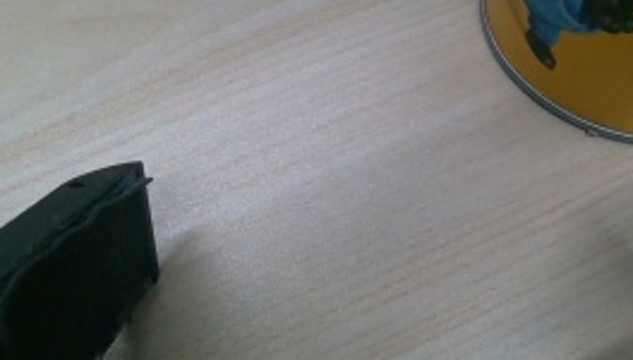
From where the picture was taken, point (617, 145) is about 110 mm away.
In this image, the depth of point (459, 277) is roughly 101 mm.
Measured from the camera, point (576, 147) is 110 mm away.
In this image, the depth of point (591, 226) is roughly 103 mm.
The estimated depth of point (329, 200) from the camera is 109 mm.
The image puts point (20, 171) at a depth of 118 mm.
The estimated depth of point (276, 63) from the camera is 124 mm.
